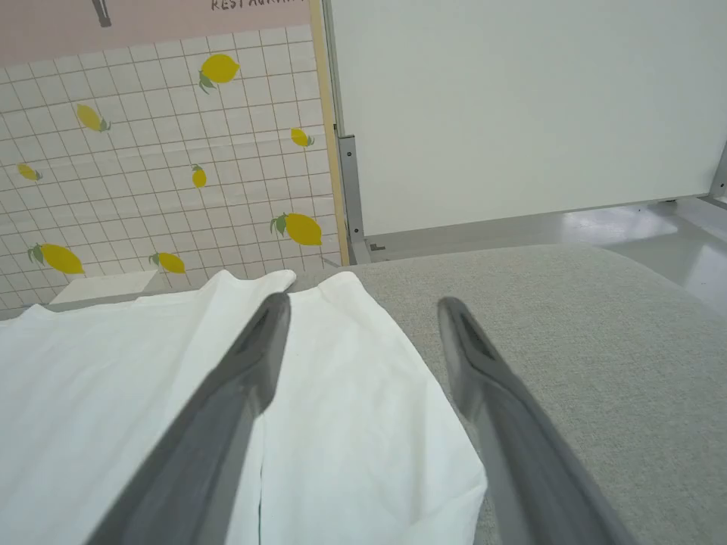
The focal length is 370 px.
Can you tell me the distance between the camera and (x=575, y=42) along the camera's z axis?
0.901 m

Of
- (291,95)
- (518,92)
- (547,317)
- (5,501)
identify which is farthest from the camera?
(518,92)

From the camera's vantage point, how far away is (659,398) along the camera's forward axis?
239 millimetres

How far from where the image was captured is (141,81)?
0.696 meters

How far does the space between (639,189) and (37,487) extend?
1.410m

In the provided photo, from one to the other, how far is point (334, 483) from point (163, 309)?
0.251m

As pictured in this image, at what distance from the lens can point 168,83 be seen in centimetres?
70.4

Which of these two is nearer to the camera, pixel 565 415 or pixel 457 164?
pixel 565 415

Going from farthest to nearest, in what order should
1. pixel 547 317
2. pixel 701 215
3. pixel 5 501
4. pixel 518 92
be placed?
pixel 701 215 → pixel 518 92 → pixel 547 317 → pixel 5 501

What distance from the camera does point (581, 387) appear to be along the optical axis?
245 mm

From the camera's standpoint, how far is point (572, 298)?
13.10 inches

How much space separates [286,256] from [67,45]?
1.948ft

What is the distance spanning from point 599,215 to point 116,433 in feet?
4.699

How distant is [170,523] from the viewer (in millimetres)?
50

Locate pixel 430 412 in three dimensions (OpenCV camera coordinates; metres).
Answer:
(0.040, 0.085, 0.226)

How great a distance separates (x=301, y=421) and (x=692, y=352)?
0.931 ft

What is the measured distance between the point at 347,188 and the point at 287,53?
37.1cm

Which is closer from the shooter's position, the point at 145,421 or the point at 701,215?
the point at 145,421

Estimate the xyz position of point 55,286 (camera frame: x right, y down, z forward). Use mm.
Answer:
(-778, 36, 898)

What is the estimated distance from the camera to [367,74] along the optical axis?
0.888 m

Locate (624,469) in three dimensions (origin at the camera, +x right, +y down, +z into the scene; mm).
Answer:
(138, 105, 198)

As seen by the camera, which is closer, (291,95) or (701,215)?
(291,95)

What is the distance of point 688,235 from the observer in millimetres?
1113
